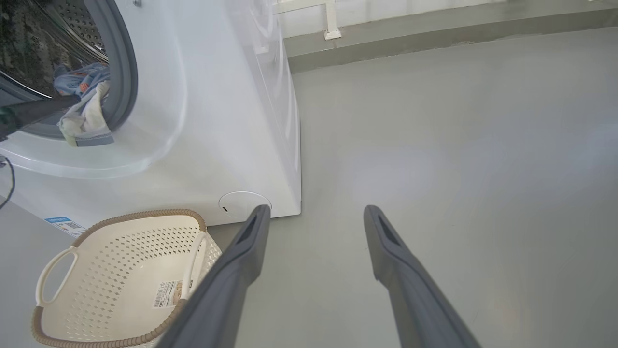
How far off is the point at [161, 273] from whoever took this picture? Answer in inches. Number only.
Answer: 19.8
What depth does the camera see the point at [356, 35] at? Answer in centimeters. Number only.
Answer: 97.2
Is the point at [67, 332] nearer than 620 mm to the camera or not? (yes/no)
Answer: yes
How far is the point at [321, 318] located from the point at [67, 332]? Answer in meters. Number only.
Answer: 0.428
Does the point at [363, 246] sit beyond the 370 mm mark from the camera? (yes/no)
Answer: yes
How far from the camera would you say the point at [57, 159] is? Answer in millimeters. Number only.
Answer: 389
